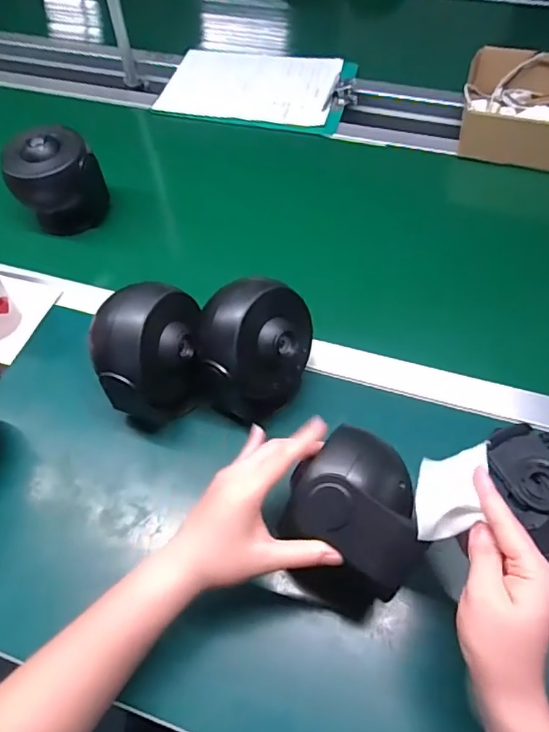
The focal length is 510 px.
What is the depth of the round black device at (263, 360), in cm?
50.7
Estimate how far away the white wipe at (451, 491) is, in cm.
36.5
